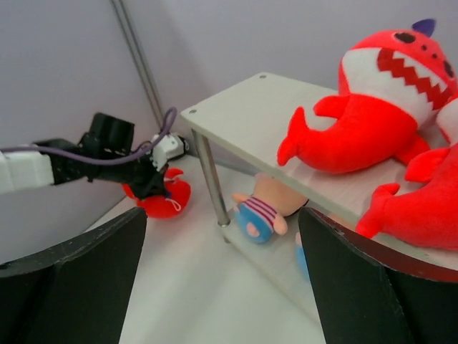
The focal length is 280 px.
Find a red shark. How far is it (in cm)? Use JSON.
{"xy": [396, 75], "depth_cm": 26.7}
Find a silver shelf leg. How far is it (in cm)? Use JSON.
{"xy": [202, 145], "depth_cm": 50.1}
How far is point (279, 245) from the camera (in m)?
0.57
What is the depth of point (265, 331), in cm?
51.0
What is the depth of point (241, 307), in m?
0.55
